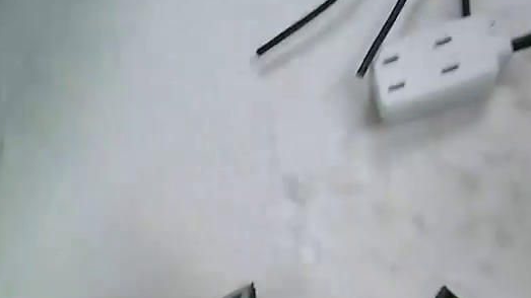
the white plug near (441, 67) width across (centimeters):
3
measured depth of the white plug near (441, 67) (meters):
0.19
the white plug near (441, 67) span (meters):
0.06
